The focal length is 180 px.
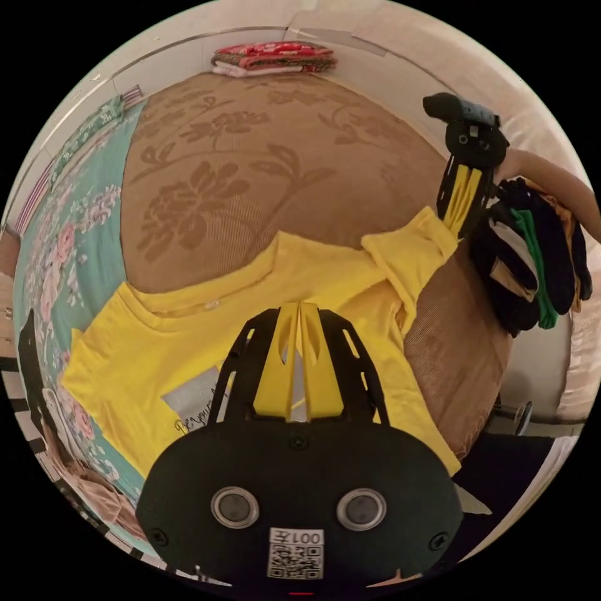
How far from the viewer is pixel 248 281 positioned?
28.1cm

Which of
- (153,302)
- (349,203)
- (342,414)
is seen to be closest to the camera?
(342,414)

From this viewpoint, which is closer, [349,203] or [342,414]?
[342,414]

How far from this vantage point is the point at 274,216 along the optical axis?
1.003 feet

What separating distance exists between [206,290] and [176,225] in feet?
0.540

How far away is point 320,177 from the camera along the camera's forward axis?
1.103 feet

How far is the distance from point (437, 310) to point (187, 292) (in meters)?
0.515

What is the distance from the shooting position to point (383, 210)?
0.349 metres

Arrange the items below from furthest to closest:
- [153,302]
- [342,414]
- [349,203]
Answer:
1. [349,203]
2. [153,302]
3. [342,414]

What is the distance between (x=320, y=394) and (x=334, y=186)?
16.07 inches

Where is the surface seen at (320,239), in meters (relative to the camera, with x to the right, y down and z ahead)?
(0.028, -0.122, 0.311)

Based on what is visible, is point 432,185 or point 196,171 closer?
point 196,171

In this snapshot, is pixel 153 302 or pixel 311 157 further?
pixel 311 157

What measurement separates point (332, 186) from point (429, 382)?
48.9 centimetres

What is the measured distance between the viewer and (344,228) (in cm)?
32.4

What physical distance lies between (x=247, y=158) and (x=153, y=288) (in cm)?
35.8

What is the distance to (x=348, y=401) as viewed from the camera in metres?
0.064

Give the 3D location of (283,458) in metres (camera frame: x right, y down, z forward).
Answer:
(-0.007, 0.047, 0.042)

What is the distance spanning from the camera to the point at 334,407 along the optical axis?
6.3cm

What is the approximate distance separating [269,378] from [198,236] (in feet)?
1.047

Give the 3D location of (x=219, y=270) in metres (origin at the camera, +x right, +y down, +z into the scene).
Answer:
(-0.146, -0.059, 0.277)

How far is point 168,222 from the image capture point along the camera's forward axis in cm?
27.1

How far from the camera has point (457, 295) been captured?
0.363 metres
